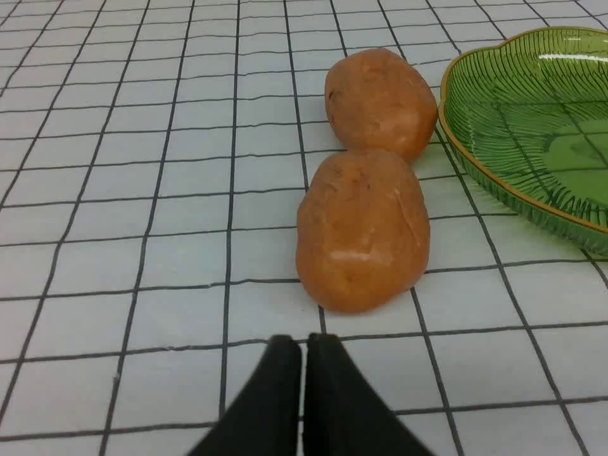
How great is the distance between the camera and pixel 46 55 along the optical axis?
51.3cm

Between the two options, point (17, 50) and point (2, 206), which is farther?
point (17, 50)

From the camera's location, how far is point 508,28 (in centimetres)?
54.9

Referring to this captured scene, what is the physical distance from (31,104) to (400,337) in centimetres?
34.3

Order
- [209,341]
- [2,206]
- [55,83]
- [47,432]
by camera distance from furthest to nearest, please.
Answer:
1. [55,83]
2. [2,206]
3. [209,341]
4. [47,432]

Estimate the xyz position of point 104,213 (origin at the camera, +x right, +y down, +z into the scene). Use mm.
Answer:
(-120, -9, 342)

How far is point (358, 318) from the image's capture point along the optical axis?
11.02 inches

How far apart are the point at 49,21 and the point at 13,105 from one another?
17.2 cm

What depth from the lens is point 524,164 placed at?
36.7 centimetres

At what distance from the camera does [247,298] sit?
0.954 feet

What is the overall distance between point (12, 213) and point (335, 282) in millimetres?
217

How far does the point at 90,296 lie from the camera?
292mm

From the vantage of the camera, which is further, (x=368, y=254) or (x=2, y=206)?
(x=2, y=206)

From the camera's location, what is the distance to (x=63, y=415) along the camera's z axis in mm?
242

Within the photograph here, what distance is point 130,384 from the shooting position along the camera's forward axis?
25.3 cm

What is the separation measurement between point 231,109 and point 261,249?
160 millimetres

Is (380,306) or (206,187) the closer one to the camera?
(380,306)

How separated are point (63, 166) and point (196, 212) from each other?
107mm

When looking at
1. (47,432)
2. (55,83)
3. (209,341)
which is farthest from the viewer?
(55,83)

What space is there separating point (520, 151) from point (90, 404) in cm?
29.7

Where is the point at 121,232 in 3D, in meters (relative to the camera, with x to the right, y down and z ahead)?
(-0.106, 0.002, 0.330)

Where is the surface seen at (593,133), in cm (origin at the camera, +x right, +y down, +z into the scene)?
(19.5, -6.3, 39.3)

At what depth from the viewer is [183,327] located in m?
0.277
